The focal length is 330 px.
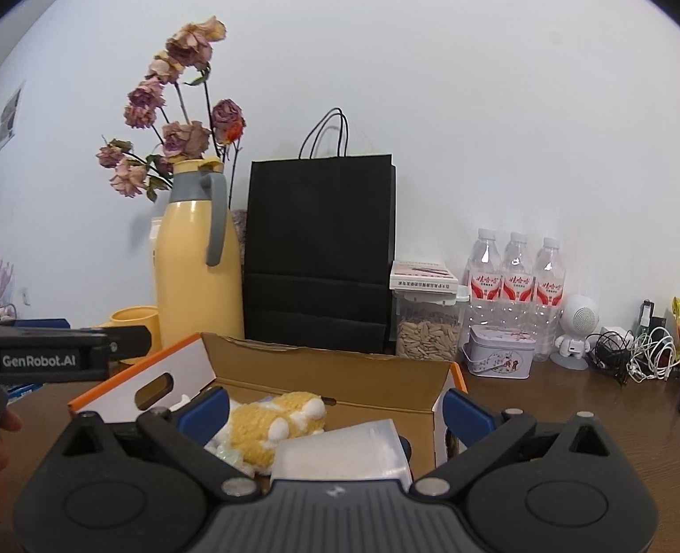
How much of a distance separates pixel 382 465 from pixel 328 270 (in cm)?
38.2

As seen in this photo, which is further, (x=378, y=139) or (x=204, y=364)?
(x=378, y=139)

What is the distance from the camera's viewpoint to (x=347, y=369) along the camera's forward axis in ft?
1.21

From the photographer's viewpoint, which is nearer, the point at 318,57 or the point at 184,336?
the point at 184,336

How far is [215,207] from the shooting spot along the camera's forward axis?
1.294ft

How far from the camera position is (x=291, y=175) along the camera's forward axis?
0.53 metres

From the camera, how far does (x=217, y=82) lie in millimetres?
645

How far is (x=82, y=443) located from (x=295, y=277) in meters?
0.49

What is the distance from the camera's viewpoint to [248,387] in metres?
0.40

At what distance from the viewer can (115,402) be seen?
0.25 meters

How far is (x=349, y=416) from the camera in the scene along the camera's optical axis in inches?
13.83

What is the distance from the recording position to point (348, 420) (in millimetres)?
344

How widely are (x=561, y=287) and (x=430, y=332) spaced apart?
26.0 centimetres

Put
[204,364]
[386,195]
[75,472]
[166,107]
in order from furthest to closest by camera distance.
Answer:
[166,107] > [386,195] > [204,364] > [75,472]

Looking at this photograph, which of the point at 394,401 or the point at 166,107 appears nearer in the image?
the point at 394,401

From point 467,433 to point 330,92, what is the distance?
65.3 cm

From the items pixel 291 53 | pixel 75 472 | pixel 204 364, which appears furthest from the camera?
pixel 291 53

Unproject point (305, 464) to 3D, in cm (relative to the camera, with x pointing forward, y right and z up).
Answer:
(17.9, -2.2, -11.5)

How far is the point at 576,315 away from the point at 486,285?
184 millimetres

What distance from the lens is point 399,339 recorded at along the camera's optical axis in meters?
0.50

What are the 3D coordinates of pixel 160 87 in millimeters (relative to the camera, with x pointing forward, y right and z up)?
(415, -288, 317)

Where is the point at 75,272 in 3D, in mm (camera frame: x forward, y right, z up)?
(858, -898, 44)

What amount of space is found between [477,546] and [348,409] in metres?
0.35
